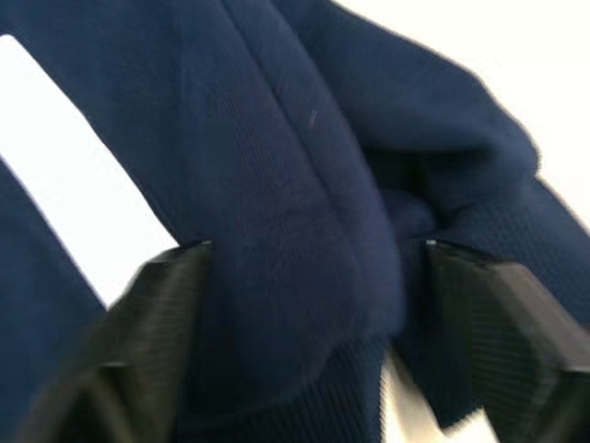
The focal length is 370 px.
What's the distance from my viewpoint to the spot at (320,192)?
Approx. 8.8 cm
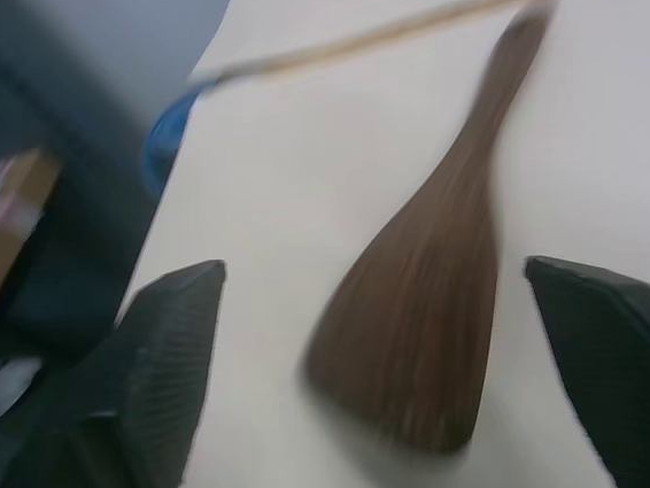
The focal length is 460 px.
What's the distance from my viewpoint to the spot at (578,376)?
Approx. 8.3 cm
